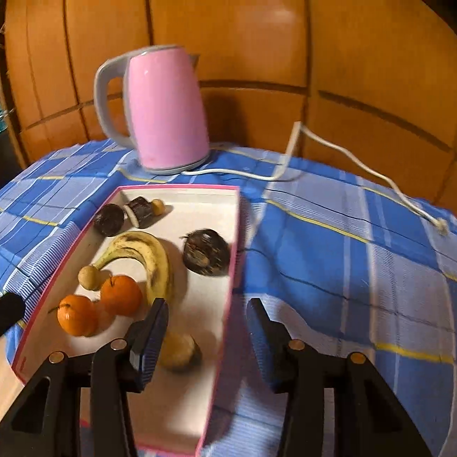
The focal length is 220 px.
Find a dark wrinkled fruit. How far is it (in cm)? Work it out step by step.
Location: (206, 251)
Edge pixels: (205, 275), (207, 228)
Size in the image = √((207 − 205)² + (275 − 228)²) = 47 px
Actual size ≈ 4.5 cm
Distance = focal length × actual size ÷ size in the image = 220 × 4.5 ÷ 47 = 21.1 cm
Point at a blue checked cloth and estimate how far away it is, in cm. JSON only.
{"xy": [339, 262], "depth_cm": 22.9}
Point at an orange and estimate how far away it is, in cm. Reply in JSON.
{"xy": [120, 292], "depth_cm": 17.3}
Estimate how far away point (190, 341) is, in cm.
14.8
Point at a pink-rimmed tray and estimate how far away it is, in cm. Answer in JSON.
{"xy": [171, 413], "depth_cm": 12.9}
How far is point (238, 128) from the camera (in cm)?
45.3
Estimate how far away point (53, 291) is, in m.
0.191
